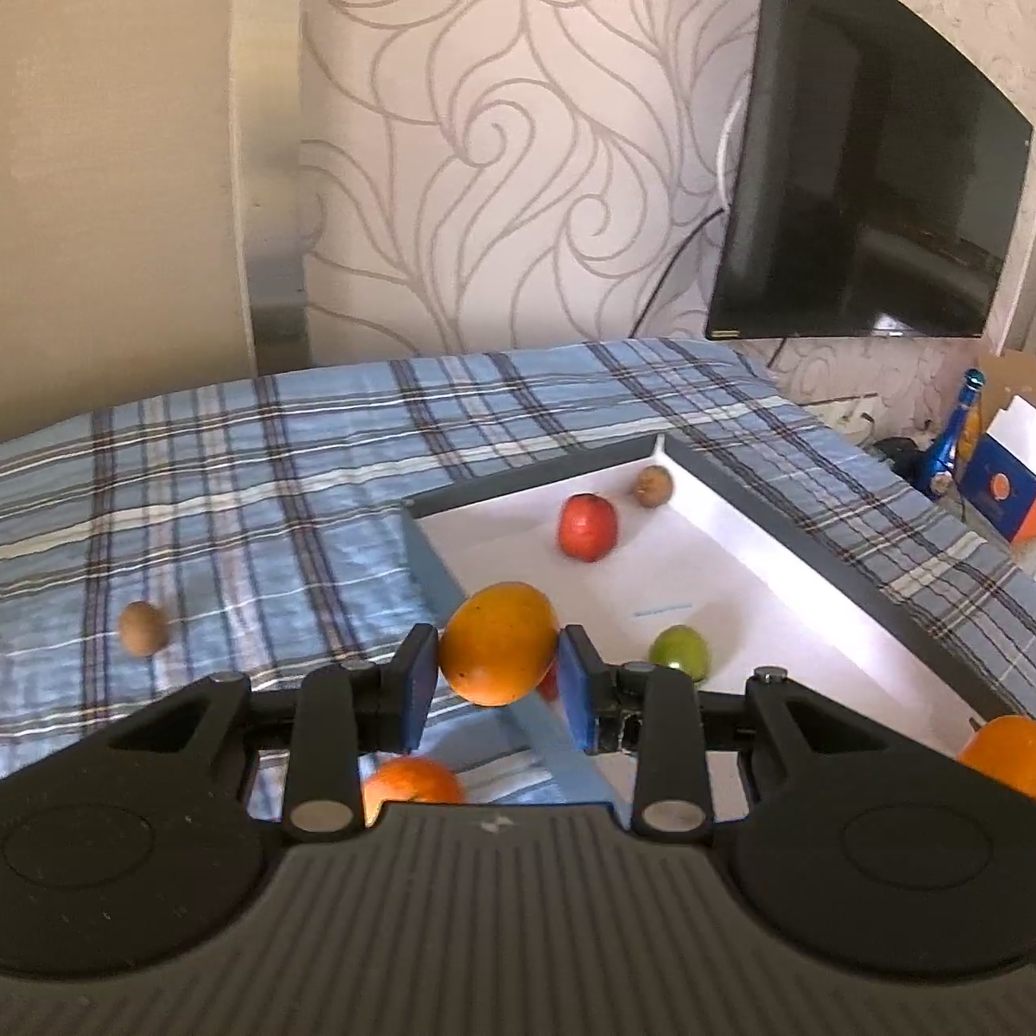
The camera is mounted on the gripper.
Query: From which side should air be blown at the TV to move it away from the photo's middle, right or left?
Result: left
Query: Nudging the TV so it sits nearer the image's vertical centre line means moving it which way, right or left?
Result: left
Query: In a mirrored, selfie-style preview of this shot, which way from the orange @ <498, 645> is the blue bottle @ <936, 469>: left or right?
Result: left
Query: If the orange @ <498, 645> is tapped gently on its right side as the camera sees it, so it shifts a bit, are the brown fruit @ <143, 627> and the orange @ <498, 645> further apart or closer together afterwards?
Result: closer together
Query: Sweeping across the image from its right edge, which of the blue bottle @ <936, 469> or the brown fruit @ <143, 627> would the gripper draw level with first?
Result: the blue bottle
Query: When a scanner sweeps this picture from top to bottom, does it reach the orange @ <498, 645> later than the TV?
Result: yes
